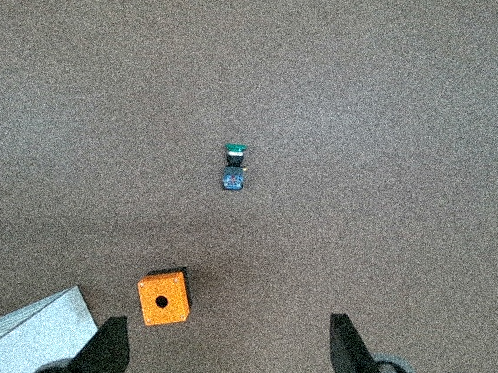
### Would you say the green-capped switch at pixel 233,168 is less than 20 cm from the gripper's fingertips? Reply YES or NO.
NO

